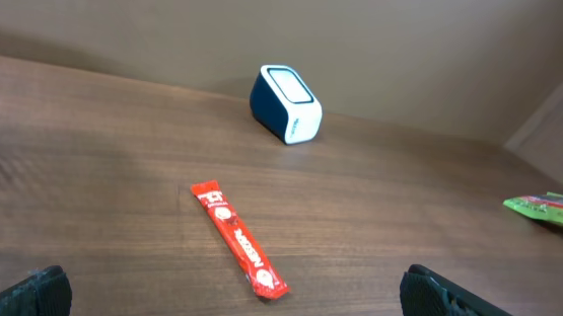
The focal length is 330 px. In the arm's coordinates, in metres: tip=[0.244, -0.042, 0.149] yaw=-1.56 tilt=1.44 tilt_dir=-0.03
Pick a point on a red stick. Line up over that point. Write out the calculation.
Red stick: at (238, 252)
Where the gripper would land: below the picture
Error right in the picture ~ 0.047 m
Error up in the picture ~ 0.155 m
Picture right, in the arm's axes = (cos(yaw), sin(yaw)) = (cos(-1.56), sin(-1.56)) = (0.011, -1.000)
Picture up, in the arm's axes = (-sin(yaw), cos(yaw)) = (1.000, 0.011)
Move = error right * picture right + error up * picture up = 0.047 * (0.011, -1.000) + 0.155 * (1.000, 0.011) = (0.156, -0.045) m
Goal = tip + move = (0.244, -0.042) + (0.156, -0.045) = (0.400, -0.087) m
Distance to move = sqrt(0.156**2 + (-0.045)**2) = 0.162 m
Lined up before moving (within 0.02 m)? 0.162 >= 0.02, so no
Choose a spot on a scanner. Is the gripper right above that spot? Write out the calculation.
Scanner: at (286, 103)
Where the gripper would land: below the picture
Error right in the picture ~ 0.107 m
Error up in the picture ~ 0.424 m
Picture right, in the arm's axes = (cos(yaw), sin(yaw)) = (cos(-1.56), sin(-1.56)) = (0.011, -1.000)
Picture up, in the arm's axes = (-sin(yaw), cos(yaw)) = (1.000, 0.011)
Move = error right * picture right + error up * picture up = 0.107 * (0.011, -1.000) + 0.424 * (1.000, 0.011) = (0.425, -0.102) m
Goal = tip + move = (0.244, -0.042) + (0.425, -0.102) = (0.669, -0.144) m
Distance to move = sqrt(0.425**2 + (-0.102)**2) = 0.437 m
Lined up (within 0.02 m)? 0.437 >= 0.02, so no
